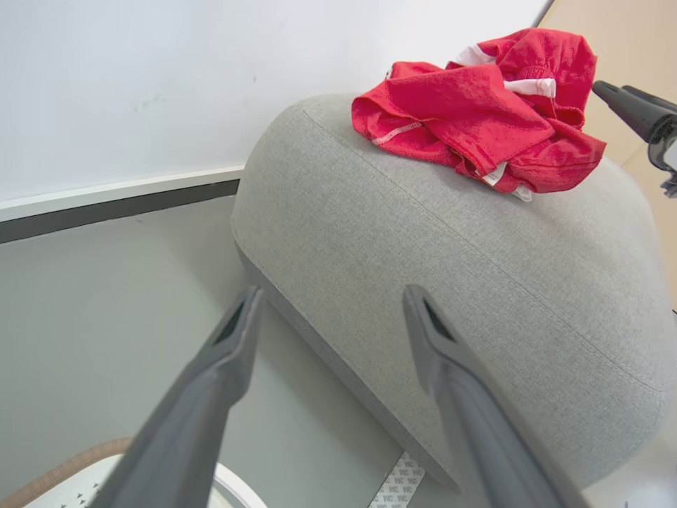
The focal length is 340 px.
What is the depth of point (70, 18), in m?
0.382
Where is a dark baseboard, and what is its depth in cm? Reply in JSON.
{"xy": [50, 219], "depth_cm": 52.3}
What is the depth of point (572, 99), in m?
0.369
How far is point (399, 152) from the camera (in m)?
0.376
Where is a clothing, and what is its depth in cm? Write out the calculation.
Pixel: (482, 106)
Opposite edges: (386, 151), (586, 99)
Size in pixels = √((586 - 386)² + (151 - 99)²) = 207 px
Real size ≈ 23.0 cm
Depth = focal length · real size / size in pixels = 340 · 23.0 / 207 = 37.8 cm
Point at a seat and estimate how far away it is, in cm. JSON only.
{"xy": [458, 254], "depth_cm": 33.5}
